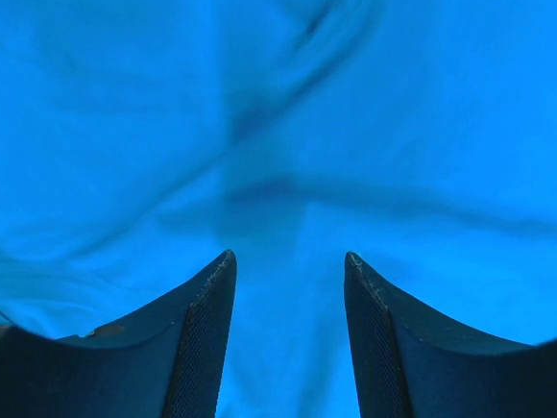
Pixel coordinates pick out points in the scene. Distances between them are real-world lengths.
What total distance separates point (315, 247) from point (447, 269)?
7.6 cm

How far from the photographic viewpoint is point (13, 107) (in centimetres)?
17.6

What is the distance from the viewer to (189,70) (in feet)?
0.574

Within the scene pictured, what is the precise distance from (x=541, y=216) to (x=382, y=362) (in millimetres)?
168

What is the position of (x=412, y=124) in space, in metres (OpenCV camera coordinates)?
(0.067, -0.042, 0.185)

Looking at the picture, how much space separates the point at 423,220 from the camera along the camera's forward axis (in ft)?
0.647

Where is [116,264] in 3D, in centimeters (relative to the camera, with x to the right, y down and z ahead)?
(-8.5, 2.9, 19.8)

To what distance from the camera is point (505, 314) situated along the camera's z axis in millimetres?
215

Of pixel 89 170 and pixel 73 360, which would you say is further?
pixel 89 170

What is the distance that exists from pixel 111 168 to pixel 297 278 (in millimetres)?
110

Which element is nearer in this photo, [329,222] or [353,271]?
[353,271]

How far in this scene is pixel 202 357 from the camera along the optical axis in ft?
0.314

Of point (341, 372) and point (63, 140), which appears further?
point (341, 372)

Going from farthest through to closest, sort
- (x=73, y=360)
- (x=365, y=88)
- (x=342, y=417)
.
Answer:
1. (x=342, y=417)
2. (x=365, y=88)
3. (x=73, y=360)

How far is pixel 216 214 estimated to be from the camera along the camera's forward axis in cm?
19.3

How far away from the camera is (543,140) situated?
189mm

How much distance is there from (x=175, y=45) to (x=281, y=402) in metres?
0.205

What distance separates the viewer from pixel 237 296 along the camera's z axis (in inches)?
8.10

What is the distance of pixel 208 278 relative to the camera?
116 millimetres

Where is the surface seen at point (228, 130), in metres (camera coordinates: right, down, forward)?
(-0.024, -0.038, 0.182)

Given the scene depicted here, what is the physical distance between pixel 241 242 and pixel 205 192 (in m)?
0.032

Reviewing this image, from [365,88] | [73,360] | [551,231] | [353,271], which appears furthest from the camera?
[551,231]

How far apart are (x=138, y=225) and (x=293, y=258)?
8.2 centimetres
